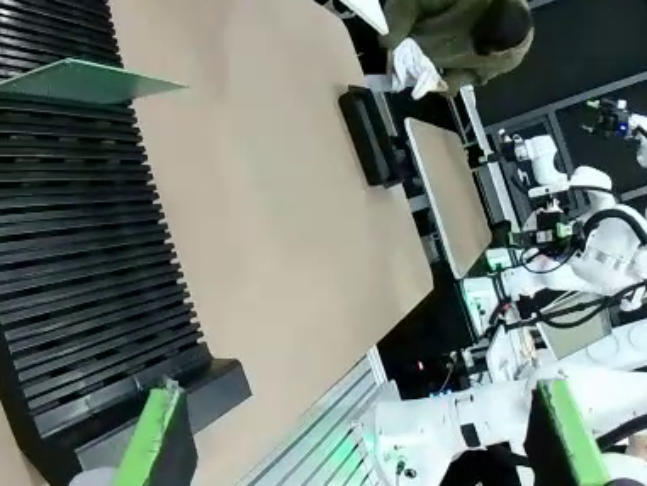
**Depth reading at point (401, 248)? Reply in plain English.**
Relative to the camera, point (401, 248) sits at a depth of 43.5 inches.

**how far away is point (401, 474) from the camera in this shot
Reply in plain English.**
The depth at point (401, 474) is 41.5 inches.

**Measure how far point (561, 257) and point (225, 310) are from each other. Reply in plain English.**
The estimated distance from point (225, 310) to point (561, 257) is 34.7 inches.

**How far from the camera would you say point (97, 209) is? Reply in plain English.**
From where the picture was taken, point (97, 209) is about 15.4 inches away.

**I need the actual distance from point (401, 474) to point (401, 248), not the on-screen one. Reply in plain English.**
The actual distance between point (401, 474) and point (401, 248) is close to 16.2 inches.

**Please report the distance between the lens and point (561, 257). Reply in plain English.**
Point (561, 257) is at a depth of 47.3 inches.

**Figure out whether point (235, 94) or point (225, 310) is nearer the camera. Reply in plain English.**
Depth-wise, of point (225, 310) and point (235, 94), the nearer is point (225, 310).

